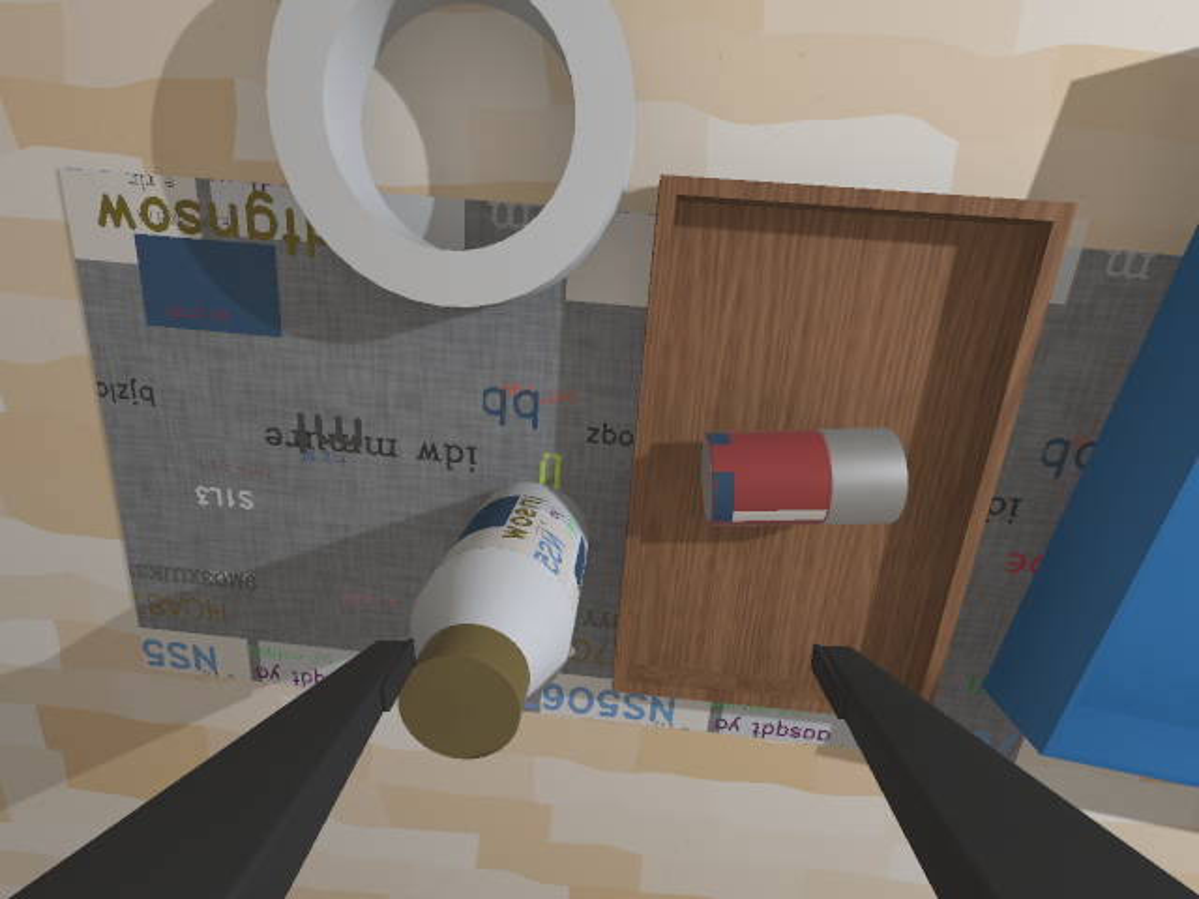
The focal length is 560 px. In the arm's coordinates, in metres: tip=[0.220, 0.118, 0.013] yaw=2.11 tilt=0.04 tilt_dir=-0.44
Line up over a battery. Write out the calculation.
Battery: at (804, 476)
Where the gripper would land: (621, 505)
Offset right in the image: about 0.059 m
Offset up in the image: about 0.025 m
Image right, in the arm's axes = (cos(yaw), sin(yaw)) = (cos(2.11), sin(2.11)) = (-0.513, 0.858)
Image up, in the arm's axes = (-sin(yaw), cos(yaw)) = (-0.858, -0.513)
Move = offset right * image right + offset up * image up = 0.059 * (-0.513, 0.858) + 0.025 * (-0.858, -0.513) = (-0.052, 0.038) m
Goal = tip + move = (0.220, 0.118) + (-0.052, 0.038) = (0.168, 0.156) m
Distance to move = sqrt((-0.052)^2 + 0.038^2) = 0.064 m
Lined up to begin with (within 0.02 m)? 0.064 >= 0.02, so no
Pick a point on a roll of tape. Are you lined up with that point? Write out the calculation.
Roll of tape: at (341, 184)
Where the gripper would land: (621, 505)
Offset right in the image: about -0.086 m
Offset up in the image: about 0.115 m
Image right, in the arm's axes = (cos(yaw), sin(yaw)) = (cos(2.11), sin(2.11)) = (-0.513, 0.858)
Image up, in the arm's axes = (-sin(yaw), cos(yaw)) = (-0.858, -0.513)
Move = offset right * image right + offset up * image up = -0.086 * (-0.513, 0.858) + 0.115 * (-0.858, -0.513) = (-0.055, -0.133) m
Goal = tip + move = (0.220, 0.118) + (-0.055, -0.133) = (0.165, -0.015) m
Distance to move = sqrt((-0.055)^2 + (-0.133)^2) = 0.144 m
Lined up (within 0.02 m)? 0.144 >= 0.02, so no
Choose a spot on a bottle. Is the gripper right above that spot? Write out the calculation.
Bottle: at (495, 620)
Where the gripper would land: (621, 505)
Offset right in the image: about -0.030 m
Offset up in the image: about 0.000 m
Image right, in the arm's axes = (cos(yaw), sin(yaw)) = (cos(2.11), sin(2.11)) = (-0.513, 0.858)
Image up, in the arm's axes = (-sin(yaw), cos(yaw)) = (-0.858, -0.513)
Move = offset right * image right + offset up * image up = -0.030 * (-0.513, 0.858) + 0.000 * (-0.858, -0.513) = (0.015, -0.026) m
Goal = tip + move = (0.220, 0.118) + (0.015, -0.026) = (0.235, 0.092) m
Distance to move = sqrt(0.015^2 + (-0.026)^2) = 0.030 m
Lined up (within 0.02 m)? 0.030 >= 0.02, so no
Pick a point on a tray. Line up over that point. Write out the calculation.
Tray: at (821, 353)
Where the gripper would land: (621, 505)
Offset right in the image: about 0.071 m
Offset up in the image: about 0.061 m
Image right, in the arm's axes = (cos(yaw), sin(yaw)) = (cos(2.11), sin(2.11)) = (-0.513, 0.858)
Image up, in the arm's axes = (-sin(yaw), cos(yaw)) = (-0.858, -0.513)
Move = offset right * image right + offset up * image up = 0.071 * (-0.513, 0.858) + 0.061 * (-0.858, -0.513) = (-0.089, 0.030) m
Goal = tip + move = (0.220, 0.118) + (-0.089, 0.030) = (0.131, 0.148) m
Distance to move = sqrt((-0.089)^2 + 0.030^2) = 0.094 m
Lined up to begin with (within 0.02 m)? 0.094 >= 0.02, so no
